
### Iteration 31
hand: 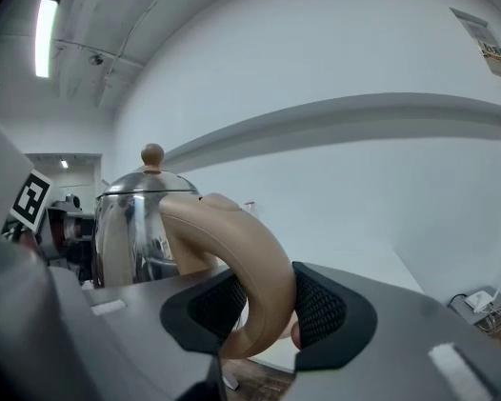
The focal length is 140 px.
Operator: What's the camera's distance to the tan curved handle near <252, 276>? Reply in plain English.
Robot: Its depth is about 0.085 m.
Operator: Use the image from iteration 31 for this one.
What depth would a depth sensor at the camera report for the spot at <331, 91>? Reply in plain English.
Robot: Approximately 0.442 m.
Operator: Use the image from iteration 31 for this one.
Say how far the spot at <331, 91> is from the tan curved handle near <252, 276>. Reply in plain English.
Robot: The distance is about 0.697 m.

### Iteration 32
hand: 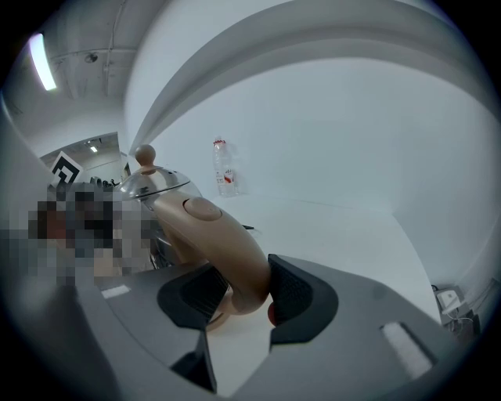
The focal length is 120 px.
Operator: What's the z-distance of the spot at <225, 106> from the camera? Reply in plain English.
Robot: The depth is 0.501 m.
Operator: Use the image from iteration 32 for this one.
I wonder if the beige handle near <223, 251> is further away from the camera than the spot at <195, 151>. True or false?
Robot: false
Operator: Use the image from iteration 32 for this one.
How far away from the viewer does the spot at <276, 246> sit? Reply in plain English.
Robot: 0.294 m, roughly.
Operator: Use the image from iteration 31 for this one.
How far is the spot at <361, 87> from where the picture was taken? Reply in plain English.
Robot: Its depth is about 0.376 m.
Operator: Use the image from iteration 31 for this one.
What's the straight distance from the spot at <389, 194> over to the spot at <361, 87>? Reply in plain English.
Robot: They're about 0.504 m apart.
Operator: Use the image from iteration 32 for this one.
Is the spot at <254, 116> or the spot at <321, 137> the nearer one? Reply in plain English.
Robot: The spot at <321, 137> is nearer the lens.
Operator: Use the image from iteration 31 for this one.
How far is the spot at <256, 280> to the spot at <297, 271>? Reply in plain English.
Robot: Around 0.031 m.
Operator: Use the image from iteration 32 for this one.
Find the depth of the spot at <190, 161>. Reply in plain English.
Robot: Roughly 0.815 m from the viewpoint.
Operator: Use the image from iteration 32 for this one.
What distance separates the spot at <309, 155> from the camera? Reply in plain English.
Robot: Approximately 0.407 m.
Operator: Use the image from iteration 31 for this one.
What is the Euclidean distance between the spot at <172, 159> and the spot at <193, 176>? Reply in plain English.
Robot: Around 0.368 m, point to point.
